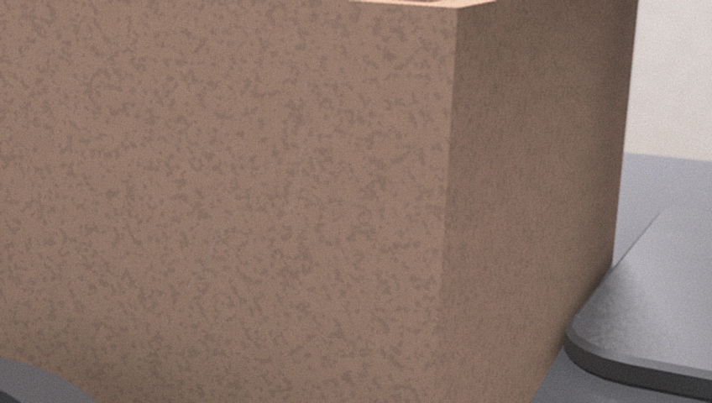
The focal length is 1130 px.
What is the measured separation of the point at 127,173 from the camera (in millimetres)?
243

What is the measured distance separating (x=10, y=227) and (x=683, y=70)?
11.429ft

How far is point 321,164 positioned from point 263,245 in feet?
0.074

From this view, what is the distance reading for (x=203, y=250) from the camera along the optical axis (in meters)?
0.241

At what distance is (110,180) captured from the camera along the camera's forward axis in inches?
9.66

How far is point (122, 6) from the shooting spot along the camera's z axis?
0.772ft

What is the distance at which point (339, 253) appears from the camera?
229mm

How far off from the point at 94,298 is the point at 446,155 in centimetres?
9.0

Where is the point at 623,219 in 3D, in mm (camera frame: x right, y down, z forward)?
(129, 9, 547)

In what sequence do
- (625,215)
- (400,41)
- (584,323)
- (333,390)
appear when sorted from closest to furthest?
(400,41)
(333,390)
(584,323)
(625,215)

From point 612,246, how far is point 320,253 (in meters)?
0.263

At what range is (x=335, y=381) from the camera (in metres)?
0.236

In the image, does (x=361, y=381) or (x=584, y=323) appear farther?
(x=584, y=323)

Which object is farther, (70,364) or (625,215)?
(625,215)

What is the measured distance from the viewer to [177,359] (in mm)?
249

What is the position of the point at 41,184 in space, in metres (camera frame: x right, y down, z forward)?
(-0.070, -0.004, 0.252)

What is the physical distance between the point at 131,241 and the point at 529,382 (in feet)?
0.443

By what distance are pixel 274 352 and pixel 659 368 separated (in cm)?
14.8

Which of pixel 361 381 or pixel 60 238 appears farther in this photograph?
pixel 60 238

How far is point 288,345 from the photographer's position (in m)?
0.238

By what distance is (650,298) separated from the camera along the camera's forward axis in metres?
0.399

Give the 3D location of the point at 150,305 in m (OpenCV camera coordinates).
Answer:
(-0.045, 0.023, 0.248)

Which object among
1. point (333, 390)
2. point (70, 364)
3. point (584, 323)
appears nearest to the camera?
point (333, 390)
